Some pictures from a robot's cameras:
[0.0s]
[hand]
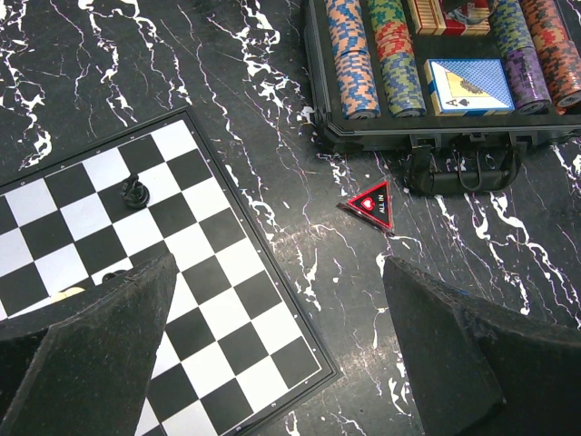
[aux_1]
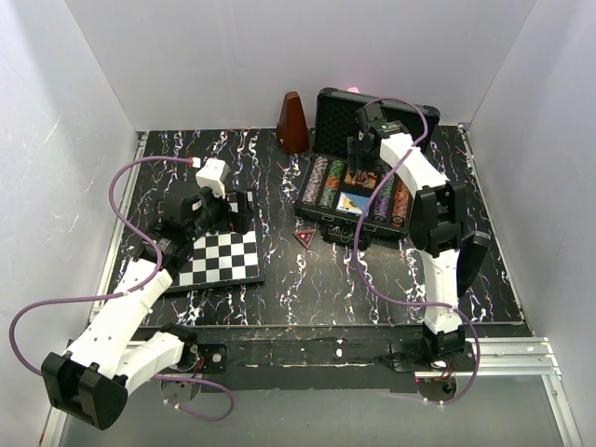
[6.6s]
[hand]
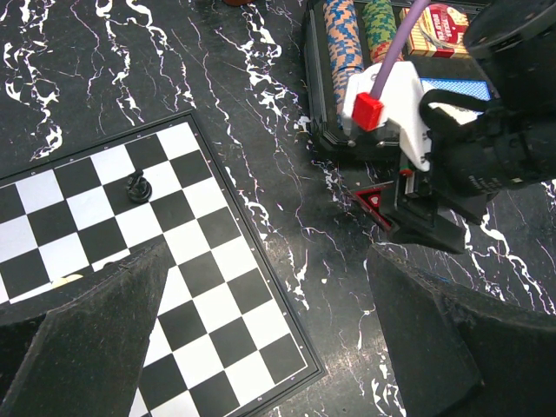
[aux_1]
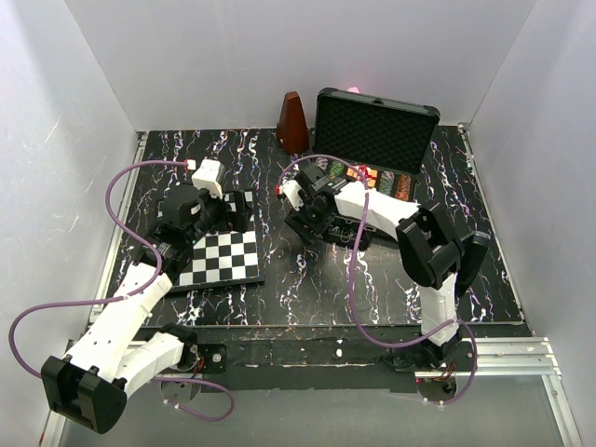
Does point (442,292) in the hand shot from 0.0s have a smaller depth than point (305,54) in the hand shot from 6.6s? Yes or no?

yes

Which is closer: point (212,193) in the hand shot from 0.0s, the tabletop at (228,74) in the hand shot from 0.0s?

point (212,193) in the hand shot from 0.0s

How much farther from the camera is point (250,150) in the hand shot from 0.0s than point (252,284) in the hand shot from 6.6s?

5.7 cm

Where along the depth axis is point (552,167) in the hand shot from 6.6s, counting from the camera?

20.7 cm

